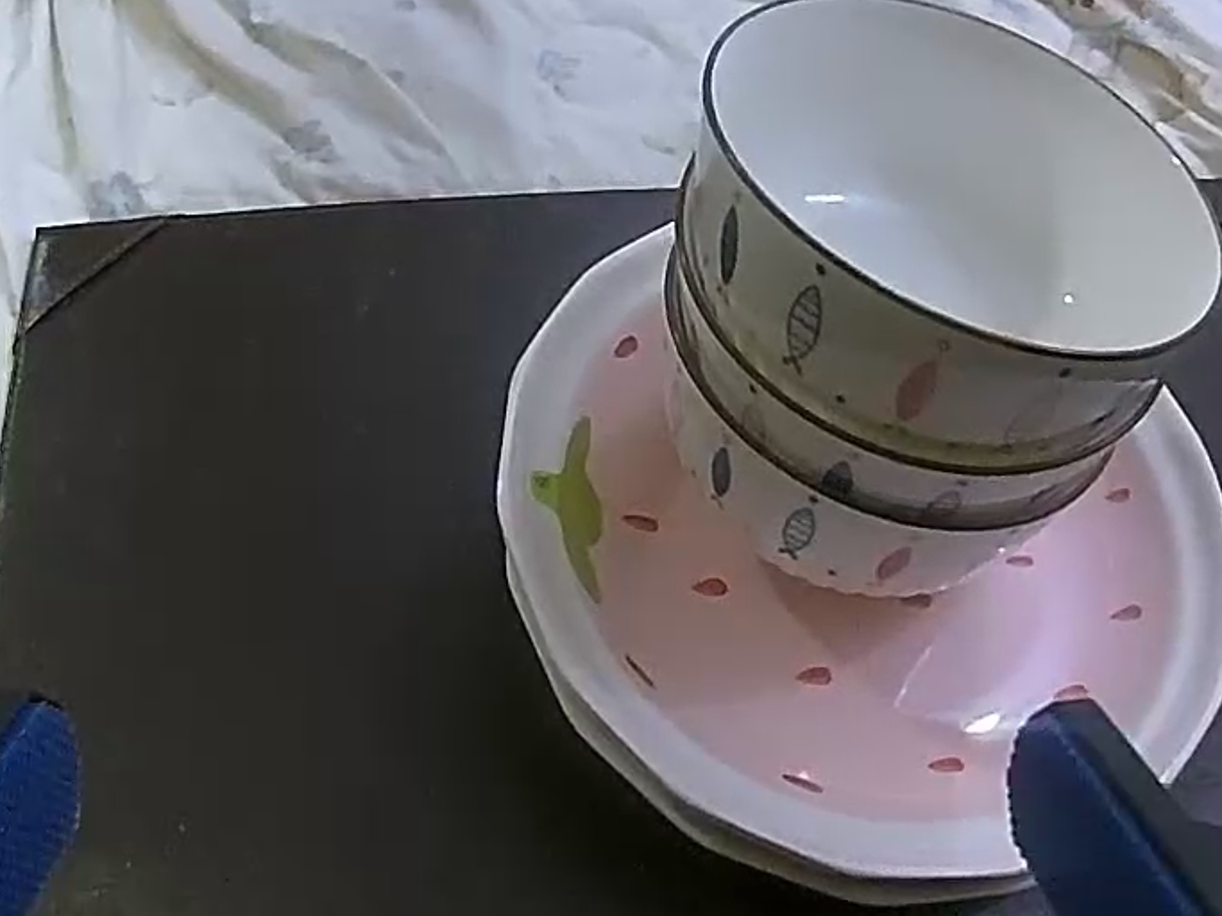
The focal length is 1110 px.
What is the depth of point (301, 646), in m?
0.271
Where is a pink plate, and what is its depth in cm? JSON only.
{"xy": [836, 729], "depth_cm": 24.2}
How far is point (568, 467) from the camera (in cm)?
26.5
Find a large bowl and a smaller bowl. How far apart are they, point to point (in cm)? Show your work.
Large bowl: pixel (915, 172), depth ~ 22.4 cm
Smaller bowl: pixel (797, 526), depth ~ 21.9 cm
Difference in the image plane ~ 8.0 cm
Depth difference = 22.4 - 21.9 = 0.5 cm
Straight-line distance = sqrt(difference in the image plane**2 + depth difference**2) = sqrt(8.0**2 + 0.5**2) = 8.0 cm
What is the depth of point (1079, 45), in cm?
47.4
